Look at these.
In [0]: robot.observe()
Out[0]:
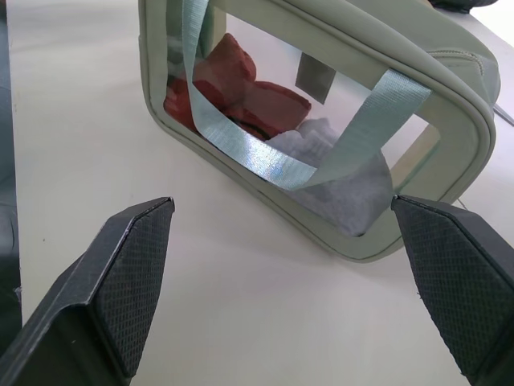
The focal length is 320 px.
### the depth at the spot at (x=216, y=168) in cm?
Around 28.2 centimeters

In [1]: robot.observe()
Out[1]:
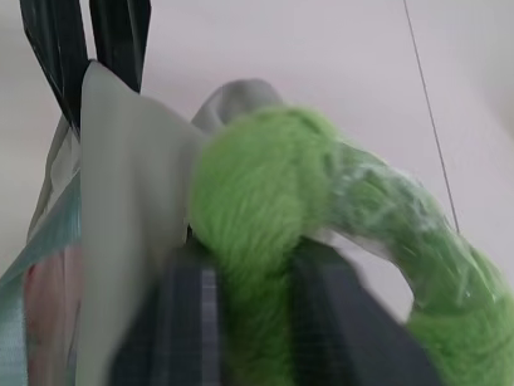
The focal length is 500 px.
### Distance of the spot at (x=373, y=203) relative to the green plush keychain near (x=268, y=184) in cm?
Around 2.1 centimeters

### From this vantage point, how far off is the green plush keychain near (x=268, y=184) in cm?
Around 8.7 centimeters

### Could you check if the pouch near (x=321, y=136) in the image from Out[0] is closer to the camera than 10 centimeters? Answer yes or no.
No

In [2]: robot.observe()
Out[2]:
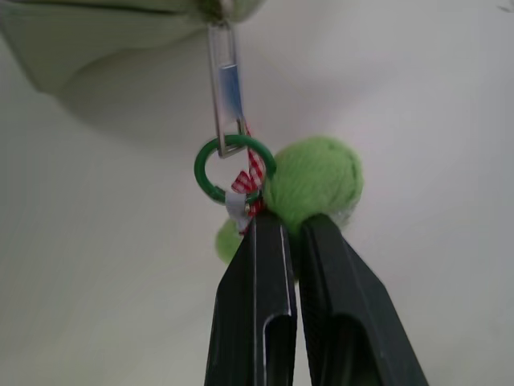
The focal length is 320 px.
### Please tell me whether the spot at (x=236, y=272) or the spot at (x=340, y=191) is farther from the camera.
The spot at (x=340, y=191)

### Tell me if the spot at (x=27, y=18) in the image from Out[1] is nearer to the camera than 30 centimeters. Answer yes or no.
Yes

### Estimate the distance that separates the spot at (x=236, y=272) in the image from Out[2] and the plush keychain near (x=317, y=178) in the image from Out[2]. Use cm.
Around 3.5 centimeters

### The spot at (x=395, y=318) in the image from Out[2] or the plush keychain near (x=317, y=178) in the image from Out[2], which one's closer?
The spot at (x=395, y=318) in the image from Out[2]

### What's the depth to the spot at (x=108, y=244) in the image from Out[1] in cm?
Around 9.8 centimeters

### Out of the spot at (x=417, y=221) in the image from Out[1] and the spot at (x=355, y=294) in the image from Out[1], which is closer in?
The spot at (x=355, y=294) in the image from Out[1]

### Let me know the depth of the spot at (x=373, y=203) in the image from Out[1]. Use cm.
Around 9.5 centimeters

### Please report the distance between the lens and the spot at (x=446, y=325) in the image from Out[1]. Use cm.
Around 9.8 centimeters

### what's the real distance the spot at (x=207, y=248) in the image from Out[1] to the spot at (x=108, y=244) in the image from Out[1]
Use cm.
Around 2.5 centimeters

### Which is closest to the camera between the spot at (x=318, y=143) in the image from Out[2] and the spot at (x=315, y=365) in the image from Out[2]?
The spot at (x=315, y=365) in the image from Out[2]

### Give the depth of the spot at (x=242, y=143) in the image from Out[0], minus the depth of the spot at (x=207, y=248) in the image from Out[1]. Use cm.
14.3 centimeters

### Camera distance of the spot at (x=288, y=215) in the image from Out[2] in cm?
Around 8.4 centimeters

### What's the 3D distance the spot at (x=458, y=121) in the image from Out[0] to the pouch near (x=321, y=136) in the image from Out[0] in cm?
Around 9.7 centimeters

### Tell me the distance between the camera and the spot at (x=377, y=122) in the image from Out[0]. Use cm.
Around 16.4 centimeters

